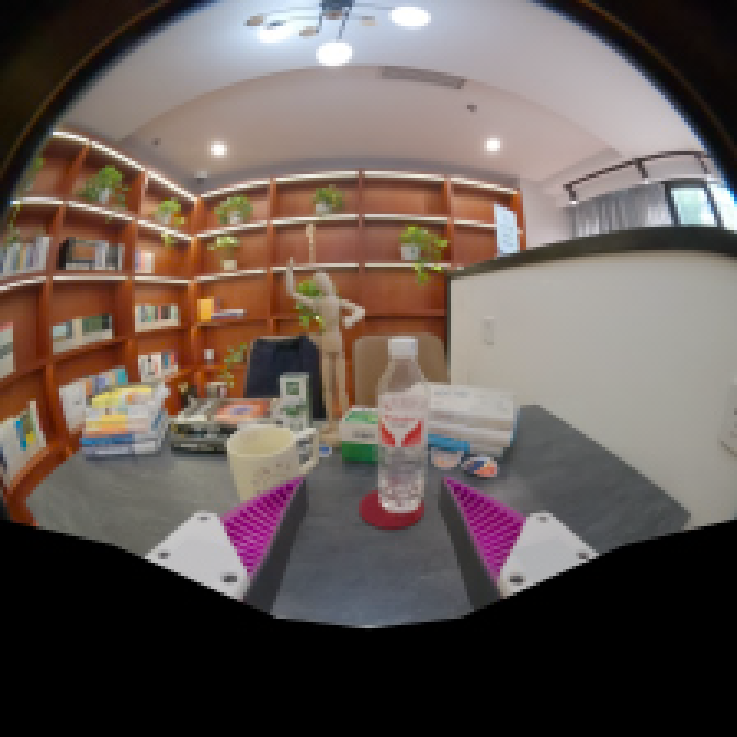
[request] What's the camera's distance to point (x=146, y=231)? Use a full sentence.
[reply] The z-distance from the camera to point (x=146, y=231) is 1.598 m.
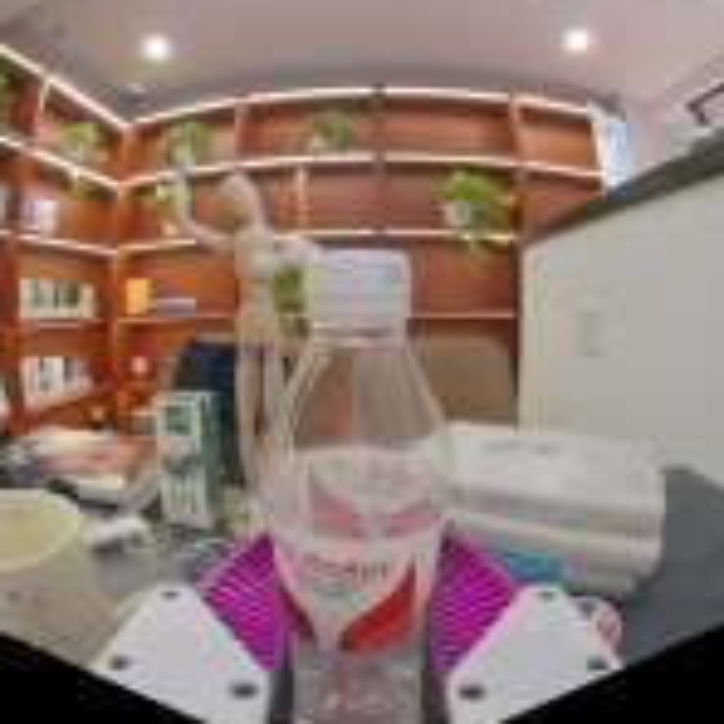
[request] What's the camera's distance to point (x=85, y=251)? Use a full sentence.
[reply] The z-distance from the camera to point (x=85, y=251) is 2.154 m.
